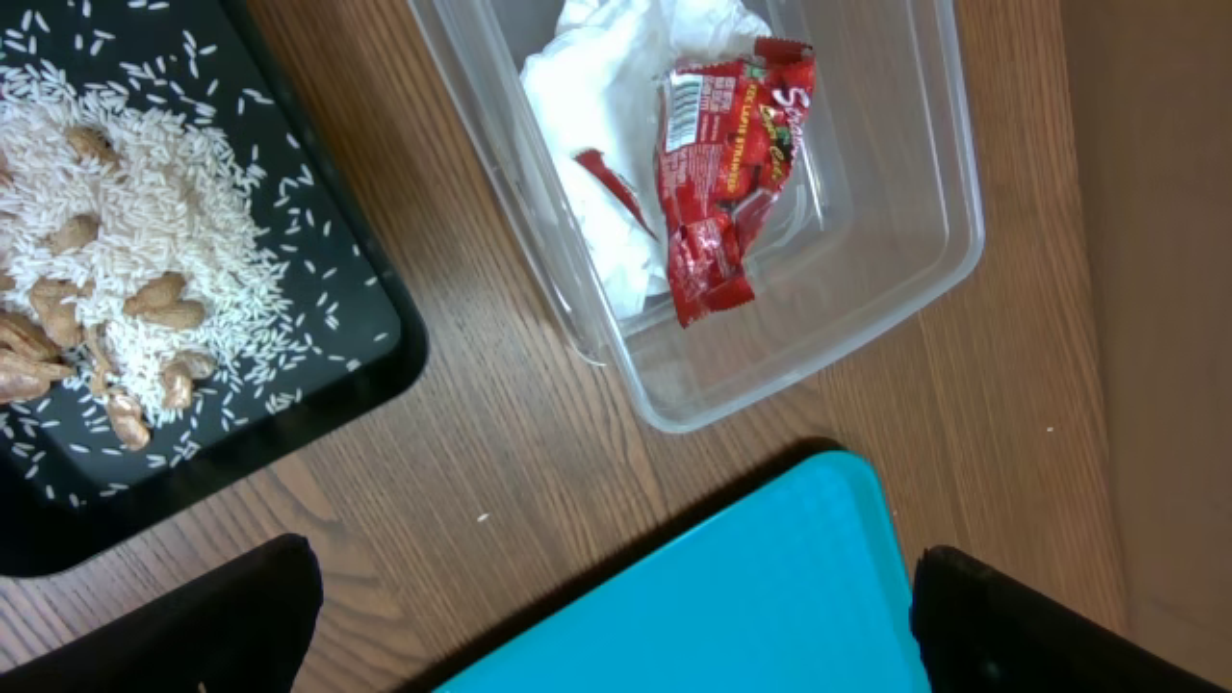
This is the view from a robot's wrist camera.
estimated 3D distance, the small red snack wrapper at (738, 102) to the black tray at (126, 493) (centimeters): 31.9
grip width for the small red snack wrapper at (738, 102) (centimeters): 6.1
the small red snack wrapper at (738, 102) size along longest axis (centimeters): 11.2
